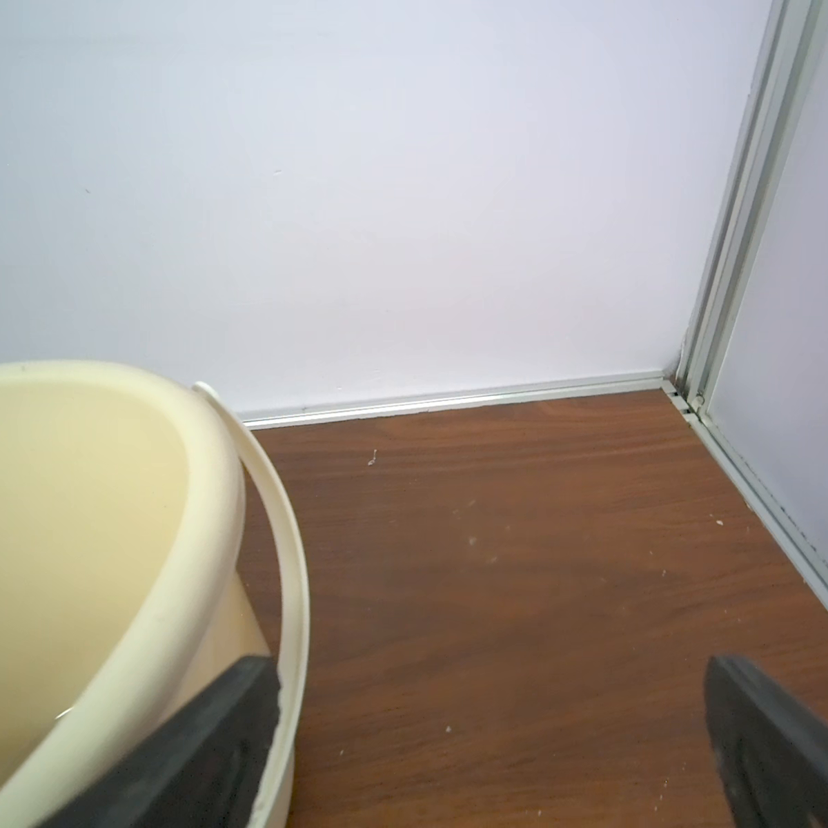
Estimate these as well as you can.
> In this image, how far are the gripper's fingertips from the cream plastic bucket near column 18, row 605?
A) 24 cm
B) 15 cm
A
